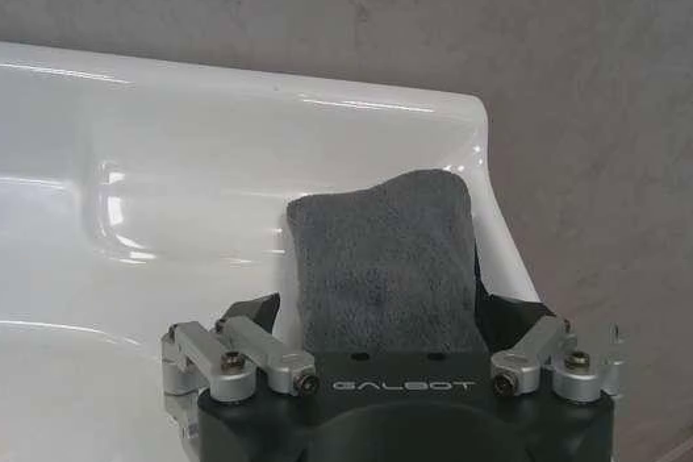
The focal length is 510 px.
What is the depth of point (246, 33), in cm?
28.2
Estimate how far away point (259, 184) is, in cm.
29.0
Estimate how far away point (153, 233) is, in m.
0.27
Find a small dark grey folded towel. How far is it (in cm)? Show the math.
Position in the image: (385, 259)
Endpoints: (296, 278), (476, 259)
Size in the image = sqrt((476 - 296)^2 + (278 - 259)^2) = 181 px
Real size: about 8.4 cm
Depth = focal length * real size / size in the image = 510 * 8.4 / 181 = 23.7 cm
